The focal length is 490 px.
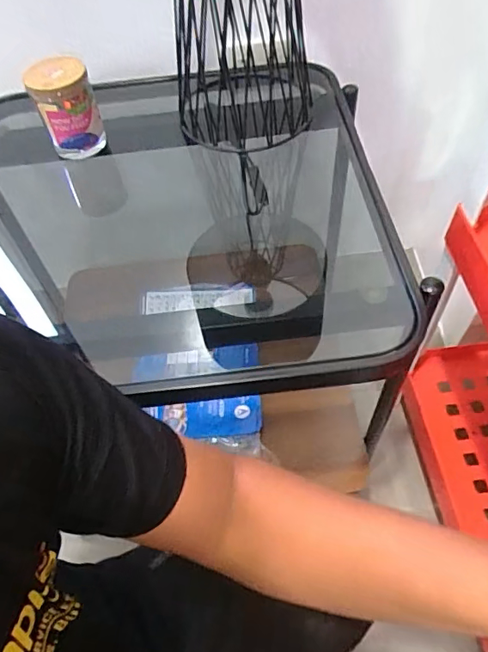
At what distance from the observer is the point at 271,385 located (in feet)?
1.403

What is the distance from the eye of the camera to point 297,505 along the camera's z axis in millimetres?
353

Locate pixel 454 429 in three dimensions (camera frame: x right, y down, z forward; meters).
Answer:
(0.353, 0.174, 0.827)

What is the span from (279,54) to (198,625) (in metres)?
0.700

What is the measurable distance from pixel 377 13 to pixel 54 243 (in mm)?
733

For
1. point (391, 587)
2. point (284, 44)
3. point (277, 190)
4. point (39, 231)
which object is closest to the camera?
point (391, 587)

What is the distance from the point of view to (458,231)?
0.597m

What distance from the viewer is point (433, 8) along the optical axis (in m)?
0.788

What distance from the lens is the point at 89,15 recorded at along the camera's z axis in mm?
737

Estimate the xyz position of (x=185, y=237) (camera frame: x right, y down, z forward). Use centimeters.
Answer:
(-11.6, -17.3, 96.7)

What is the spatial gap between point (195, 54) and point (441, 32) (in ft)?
1.442

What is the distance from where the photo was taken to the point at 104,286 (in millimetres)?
1061

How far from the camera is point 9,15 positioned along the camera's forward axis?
0.785 m

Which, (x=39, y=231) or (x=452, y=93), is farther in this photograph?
(x=39, y=231)

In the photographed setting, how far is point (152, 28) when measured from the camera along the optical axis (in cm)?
68.5

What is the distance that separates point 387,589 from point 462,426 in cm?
58.2

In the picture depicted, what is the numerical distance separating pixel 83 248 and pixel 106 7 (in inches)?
17.89

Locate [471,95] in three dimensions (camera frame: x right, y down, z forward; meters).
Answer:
(0.414, -0.419, 0.896)

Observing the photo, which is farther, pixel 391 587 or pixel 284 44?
pixel 284 44

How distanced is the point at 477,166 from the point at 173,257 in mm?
633

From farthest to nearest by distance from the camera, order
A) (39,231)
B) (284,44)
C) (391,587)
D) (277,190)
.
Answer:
(39,231)
(277,190)
(284,44)
(391,587)

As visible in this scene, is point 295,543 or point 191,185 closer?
point 295,543

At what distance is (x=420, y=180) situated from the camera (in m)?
1.046
